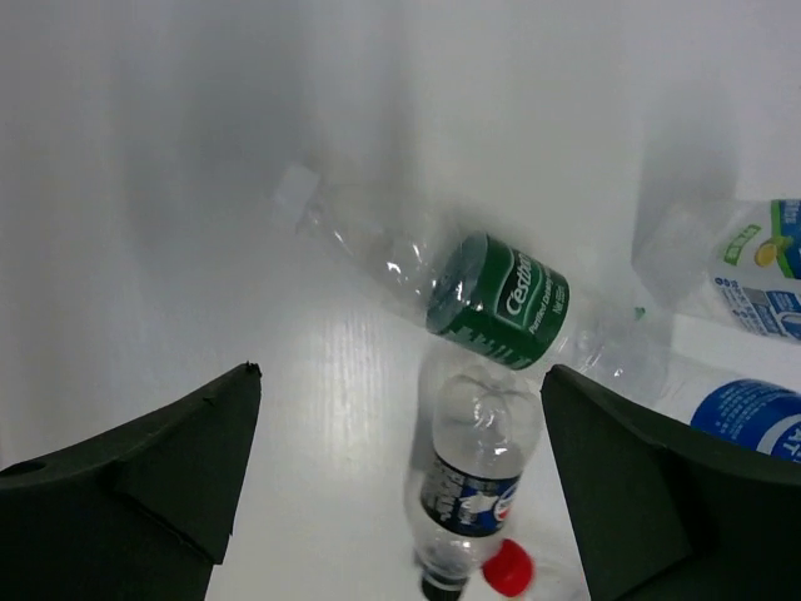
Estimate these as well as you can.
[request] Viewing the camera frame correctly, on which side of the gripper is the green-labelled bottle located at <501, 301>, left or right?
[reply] right
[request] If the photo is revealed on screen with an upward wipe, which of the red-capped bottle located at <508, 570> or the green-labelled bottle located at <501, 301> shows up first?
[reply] the red-capped bottle
